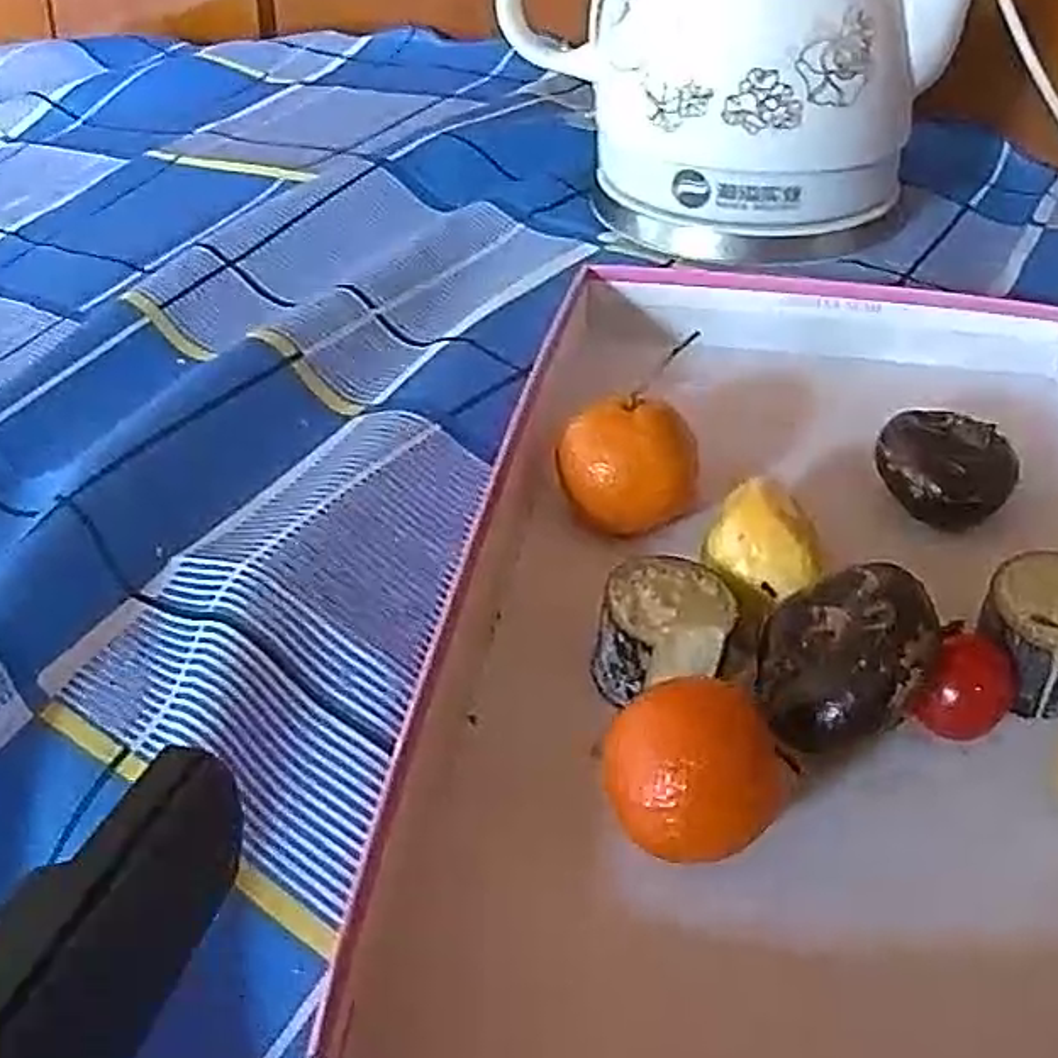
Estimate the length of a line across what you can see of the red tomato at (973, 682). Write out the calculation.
Real span ≈ 2.5 cm
Edges: (948, 737), (992, 642)
Span in the image = √((992 - 948)² + (737 - 642)²) = 105 px
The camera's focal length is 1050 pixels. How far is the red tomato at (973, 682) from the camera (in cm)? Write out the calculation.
Depth = focal length × real span / span in the image = 1050 × 2.5 / 105 = 25.0 cm
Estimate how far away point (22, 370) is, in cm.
34.9
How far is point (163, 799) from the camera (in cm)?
8.8
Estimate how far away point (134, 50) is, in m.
0.755
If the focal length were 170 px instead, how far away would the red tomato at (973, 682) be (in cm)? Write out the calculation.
Depth = focal length × real span / span in the image = 170 × 2.5 / 105 = 4.0 cm
